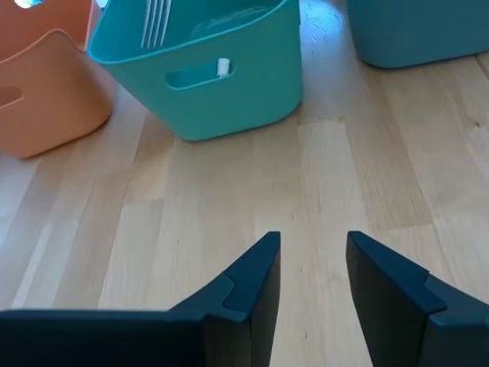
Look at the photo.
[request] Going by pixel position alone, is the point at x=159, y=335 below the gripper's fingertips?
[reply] yes
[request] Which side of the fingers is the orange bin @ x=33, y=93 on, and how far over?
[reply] 10.9 inches left
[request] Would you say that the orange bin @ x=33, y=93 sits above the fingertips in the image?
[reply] yes
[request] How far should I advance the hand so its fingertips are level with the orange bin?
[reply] 10.4 inches
